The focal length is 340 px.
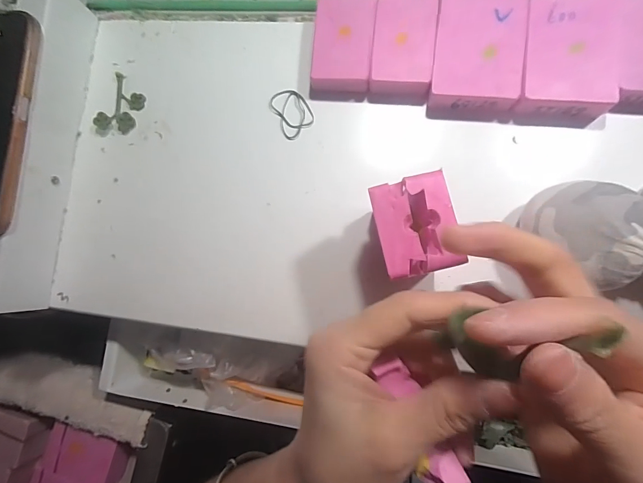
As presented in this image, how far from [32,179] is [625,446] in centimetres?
35.8

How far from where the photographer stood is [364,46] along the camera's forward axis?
24.9 cm

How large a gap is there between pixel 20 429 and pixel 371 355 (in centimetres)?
42.9

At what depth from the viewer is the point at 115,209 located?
282mm

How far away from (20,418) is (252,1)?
47.0 centimetres

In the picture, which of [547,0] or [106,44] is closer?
[547,0]

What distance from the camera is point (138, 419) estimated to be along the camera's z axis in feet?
1.08

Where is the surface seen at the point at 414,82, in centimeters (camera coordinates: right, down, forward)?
(6.6, -11.3, 24.3)

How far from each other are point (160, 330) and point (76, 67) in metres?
0.23

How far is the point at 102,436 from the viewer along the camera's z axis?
0.34m

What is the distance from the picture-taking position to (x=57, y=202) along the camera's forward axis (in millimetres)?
280

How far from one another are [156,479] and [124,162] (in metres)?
0.30

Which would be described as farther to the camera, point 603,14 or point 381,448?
point 603,14

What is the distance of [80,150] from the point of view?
0.29 meters

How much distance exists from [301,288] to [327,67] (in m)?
0.16

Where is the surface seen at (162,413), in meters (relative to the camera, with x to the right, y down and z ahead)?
(-0.156, 0.170, 0.337)

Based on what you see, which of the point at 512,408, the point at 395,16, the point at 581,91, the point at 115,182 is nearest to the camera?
the point at 512,408

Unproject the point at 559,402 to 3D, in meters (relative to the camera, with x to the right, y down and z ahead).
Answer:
(0.070, 0.048, 0.102)

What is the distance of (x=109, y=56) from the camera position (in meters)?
0.30

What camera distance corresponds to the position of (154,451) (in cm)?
32.7

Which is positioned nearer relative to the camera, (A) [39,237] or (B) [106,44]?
(A) [39,237]

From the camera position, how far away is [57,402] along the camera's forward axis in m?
0.34

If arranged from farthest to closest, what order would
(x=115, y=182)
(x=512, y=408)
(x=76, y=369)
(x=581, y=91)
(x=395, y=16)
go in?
(x=76, y=369), (x=115, y=182), (x=395, y=16), (x=581, y=91), (x=512, y=408)
